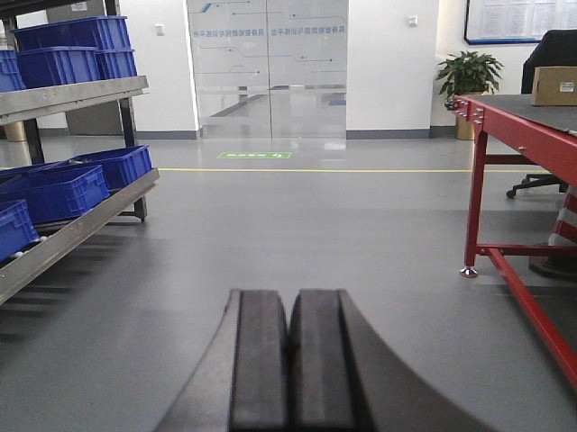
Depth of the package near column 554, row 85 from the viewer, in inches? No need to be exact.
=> Depth: 70 in.
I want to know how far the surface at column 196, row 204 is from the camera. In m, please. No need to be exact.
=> It's roughly 3.10 m from the lens.
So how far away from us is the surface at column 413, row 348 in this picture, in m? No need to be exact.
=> It's 1.55 m away.
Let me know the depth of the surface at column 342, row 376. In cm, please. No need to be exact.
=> Roughly 9 cm from the viewpoint.
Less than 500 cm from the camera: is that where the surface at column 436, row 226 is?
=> Yes
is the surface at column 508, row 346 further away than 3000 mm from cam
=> No
